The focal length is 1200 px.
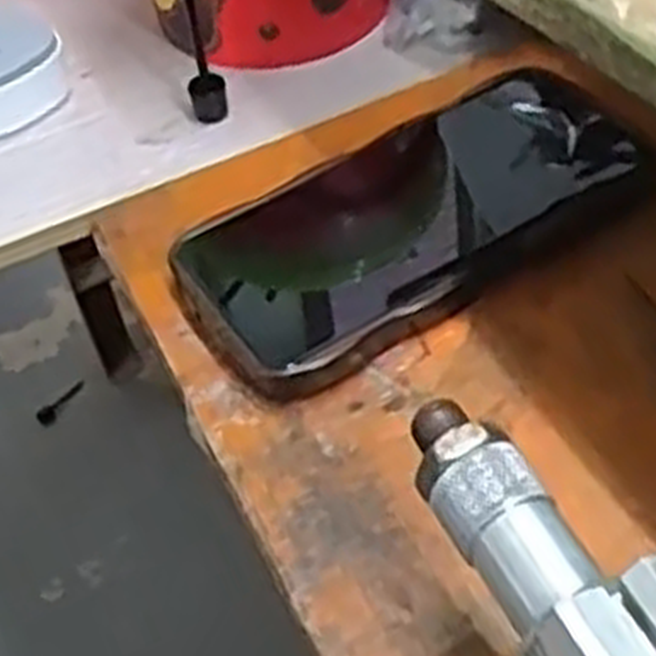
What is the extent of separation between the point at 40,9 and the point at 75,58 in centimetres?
4.2

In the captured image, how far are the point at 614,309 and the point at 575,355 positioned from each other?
2.3cm

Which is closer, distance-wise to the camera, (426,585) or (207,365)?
(426,585)

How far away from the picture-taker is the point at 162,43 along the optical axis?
525mm

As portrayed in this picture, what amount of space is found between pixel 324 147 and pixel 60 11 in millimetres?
174

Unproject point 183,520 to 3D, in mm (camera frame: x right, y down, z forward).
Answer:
(-137, 180, 1173)

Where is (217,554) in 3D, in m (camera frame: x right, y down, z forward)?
(-0.103, 0.210, 1.164)

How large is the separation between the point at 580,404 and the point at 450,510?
0.110 meters

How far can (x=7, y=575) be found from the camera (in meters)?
1.194

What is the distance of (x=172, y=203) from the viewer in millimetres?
450

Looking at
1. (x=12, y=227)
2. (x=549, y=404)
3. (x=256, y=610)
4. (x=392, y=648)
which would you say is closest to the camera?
(x=392, y=648)

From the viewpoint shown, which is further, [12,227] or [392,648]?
[12,227]

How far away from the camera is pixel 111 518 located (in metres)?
1.195

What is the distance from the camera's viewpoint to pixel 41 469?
4.154 feet

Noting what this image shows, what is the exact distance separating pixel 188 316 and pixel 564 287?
0.410 ft

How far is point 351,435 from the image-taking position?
1.216 ft

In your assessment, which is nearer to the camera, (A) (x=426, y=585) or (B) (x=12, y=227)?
(A) (x=426, y=585)

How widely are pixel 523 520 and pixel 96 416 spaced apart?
3.551 ft

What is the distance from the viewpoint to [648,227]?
1.316ft

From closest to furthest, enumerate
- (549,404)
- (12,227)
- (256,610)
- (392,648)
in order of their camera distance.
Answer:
(392,648)
(549,404)
(12,227)
(256,610)

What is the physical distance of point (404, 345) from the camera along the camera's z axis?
0.387 meters

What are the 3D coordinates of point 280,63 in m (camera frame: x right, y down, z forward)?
(-0.020, -0.112, 0.501)

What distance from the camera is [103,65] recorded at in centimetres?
53.0
